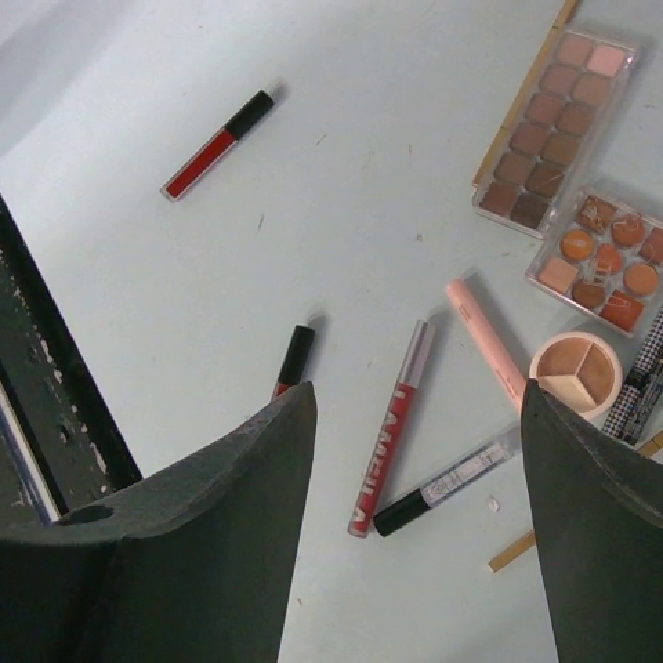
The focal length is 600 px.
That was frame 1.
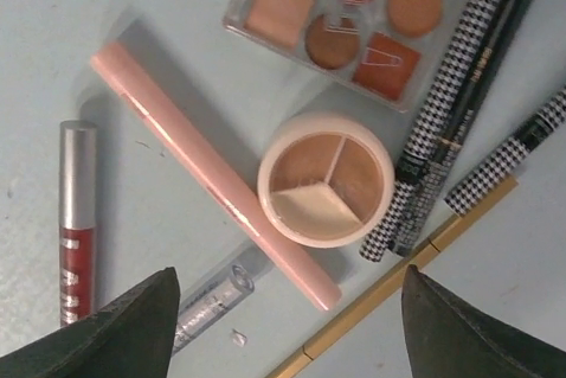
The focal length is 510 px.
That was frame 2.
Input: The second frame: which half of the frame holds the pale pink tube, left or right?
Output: left
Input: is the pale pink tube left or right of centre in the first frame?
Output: right
